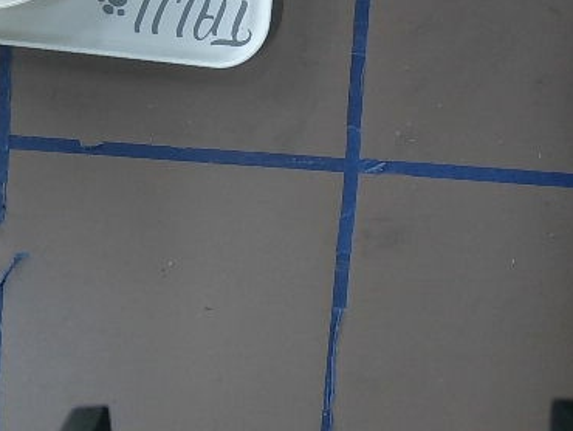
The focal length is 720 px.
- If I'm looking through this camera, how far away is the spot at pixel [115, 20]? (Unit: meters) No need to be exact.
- 0.48 meters
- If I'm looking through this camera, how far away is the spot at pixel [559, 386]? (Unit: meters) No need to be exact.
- 0.52 meters
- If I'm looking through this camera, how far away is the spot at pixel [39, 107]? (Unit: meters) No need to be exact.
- 0.49 meters
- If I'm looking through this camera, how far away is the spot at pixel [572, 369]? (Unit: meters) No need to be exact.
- 0.52 meters
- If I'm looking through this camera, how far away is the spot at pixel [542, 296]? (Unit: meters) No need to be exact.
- 0.51 meters
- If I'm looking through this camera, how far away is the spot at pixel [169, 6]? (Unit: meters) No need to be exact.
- 0.48 meters
